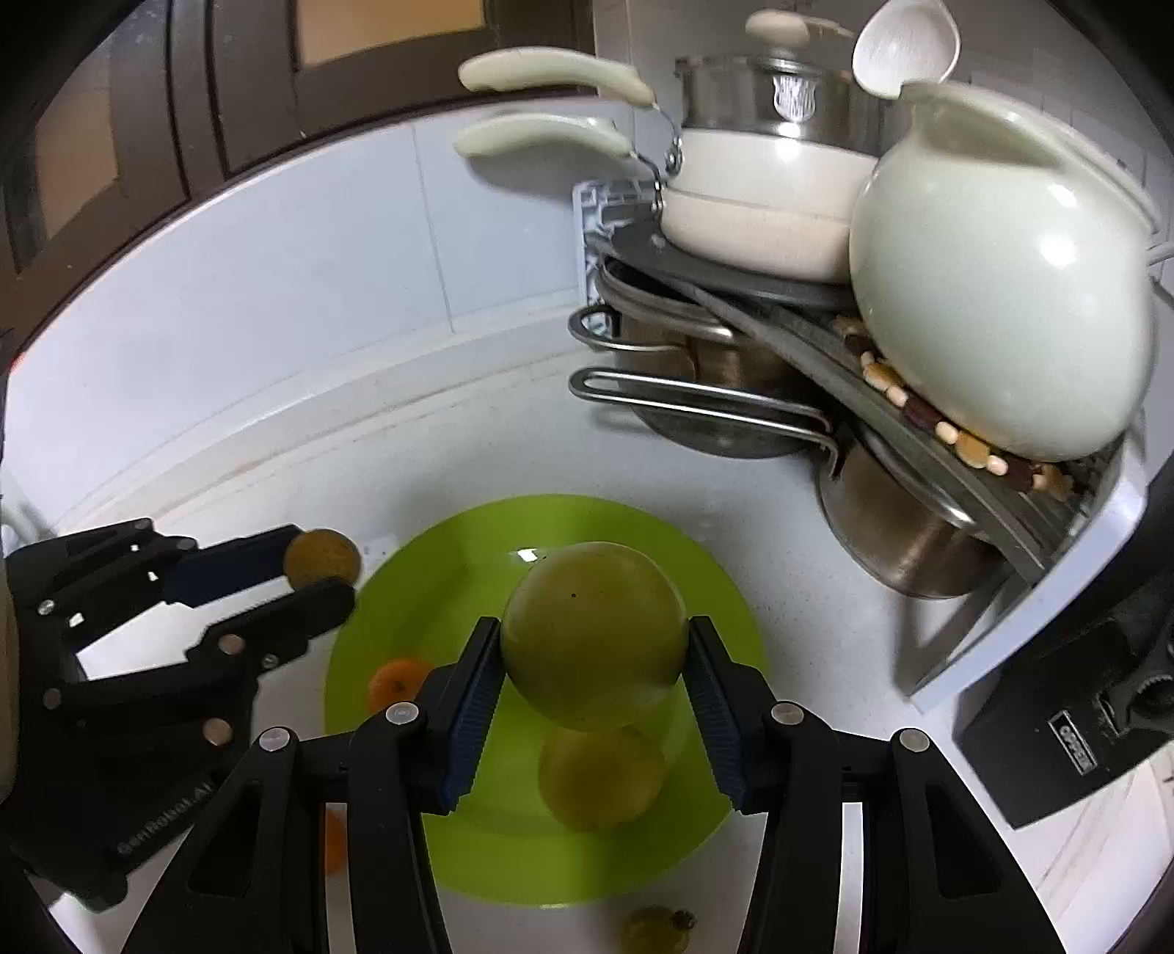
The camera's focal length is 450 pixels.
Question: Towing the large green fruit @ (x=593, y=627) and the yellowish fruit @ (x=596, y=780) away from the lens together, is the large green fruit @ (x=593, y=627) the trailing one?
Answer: yes

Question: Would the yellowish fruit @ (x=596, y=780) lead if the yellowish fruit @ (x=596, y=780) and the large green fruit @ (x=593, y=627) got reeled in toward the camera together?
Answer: no

